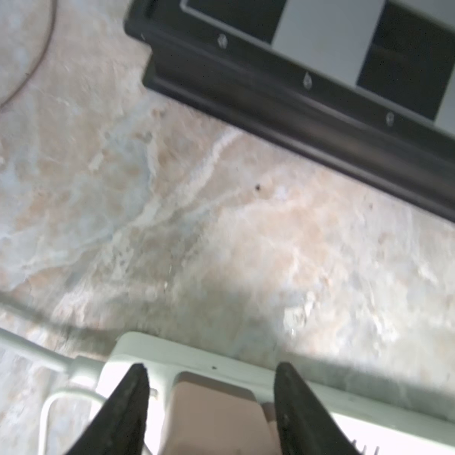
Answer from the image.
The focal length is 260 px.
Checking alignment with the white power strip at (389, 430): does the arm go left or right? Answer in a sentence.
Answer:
I'm going with right.
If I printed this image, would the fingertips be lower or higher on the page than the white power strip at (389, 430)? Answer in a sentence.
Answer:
The fingertips are higher in the image.
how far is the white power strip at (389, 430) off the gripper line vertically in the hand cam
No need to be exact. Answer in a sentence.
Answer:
Move 53 millimetres down.
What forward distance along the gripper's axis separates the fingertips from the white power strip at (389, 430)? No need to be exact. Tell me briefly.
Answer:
10 millimetres.
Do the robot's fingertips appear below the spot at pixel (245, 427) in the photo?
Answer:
No.
